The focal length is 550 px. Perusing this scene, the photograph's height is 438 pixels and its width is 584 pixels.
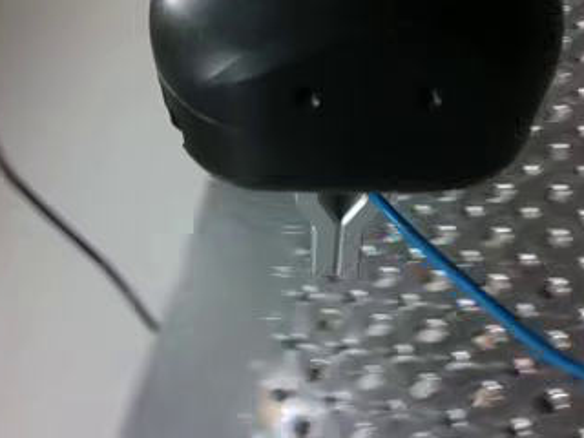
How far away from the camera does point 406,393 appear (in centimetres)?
19.2

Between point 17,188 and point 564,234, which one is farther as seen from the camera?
point 17,188

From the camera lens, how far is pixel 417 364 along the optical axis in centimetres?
19.7

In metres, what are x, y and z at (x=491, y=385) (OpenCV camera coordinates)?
(0.068, 0.057, 0.186)

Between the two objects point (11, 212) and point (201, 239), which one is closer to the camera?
point (201, 239)

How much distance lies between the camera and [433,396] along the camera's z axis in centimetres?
18.9

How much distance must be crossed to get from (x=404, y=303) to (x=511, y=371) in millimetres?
44

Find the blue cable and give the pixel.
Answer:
(486, 307)

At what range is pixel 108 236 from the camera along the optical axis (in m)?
0.270

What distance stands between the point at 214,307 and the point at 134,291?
0.042 m

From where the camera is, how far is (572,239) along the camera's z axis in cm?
20.5

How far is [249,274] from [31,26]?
0.878 ft

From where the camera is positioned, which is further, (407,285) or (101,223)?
(101,223)

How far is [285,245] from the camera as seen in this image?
0.780 ft

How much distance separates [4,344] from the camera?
25.3cm

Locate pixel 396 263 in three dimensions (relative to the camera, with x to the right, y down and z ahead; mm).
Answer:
(42, 18, 220)

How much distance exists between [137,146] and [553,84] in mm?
204

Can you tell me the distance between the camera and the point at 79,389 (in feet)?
0.756
